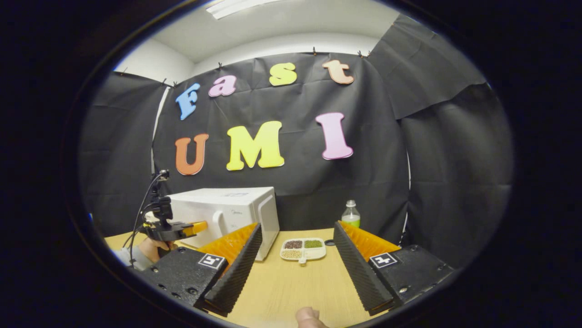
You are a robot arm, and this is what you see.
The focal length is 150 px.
How far from the camera would you say the surface at (343, 95) is in centimeters? Digits only.
Answer: 77.1
Compute the depth of the surface at (323, 252) in camera coordinates. Report lengths in centimeters. Digits only.
Answer: 40.9
Can you measure the surface at (318, 92) to the surface at (380, 71) in centimeters? Digits only.
Answer: 56.4
